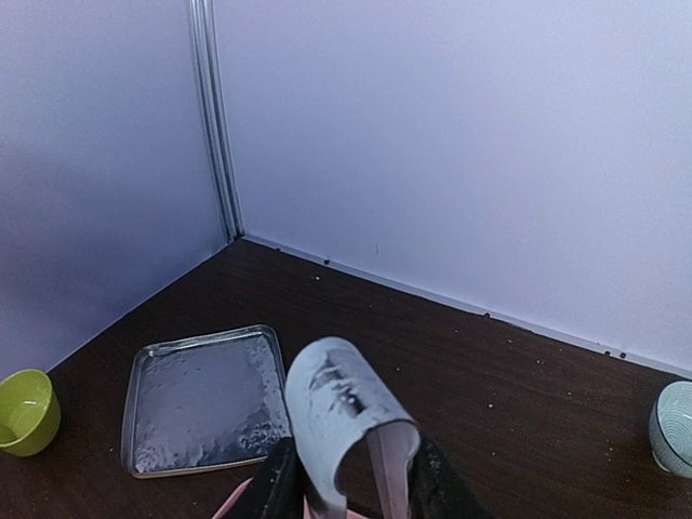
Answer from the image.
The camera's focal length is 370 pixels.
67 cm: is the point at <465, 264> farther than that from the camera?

no

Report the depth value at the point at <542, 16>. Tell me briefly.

Roughly 28.6 cm from the viewpoint.

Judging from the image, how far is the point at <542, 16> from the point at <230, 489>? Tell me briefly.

Around 54.9 cm.

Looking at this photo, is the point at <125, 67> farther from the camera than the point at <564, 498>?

yes

